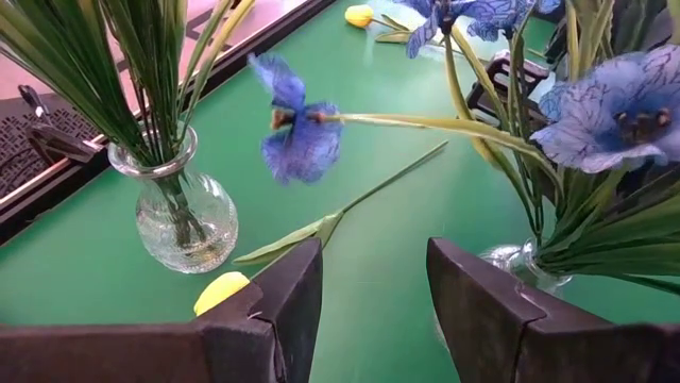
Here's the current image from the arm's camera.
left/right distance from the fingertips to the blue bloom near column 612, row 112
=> Right by 8.4 centimeters.
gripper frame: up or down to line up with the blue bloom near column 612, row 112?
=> Up.
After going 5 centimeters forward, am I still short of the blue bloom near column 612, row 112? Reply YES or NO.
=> NO.
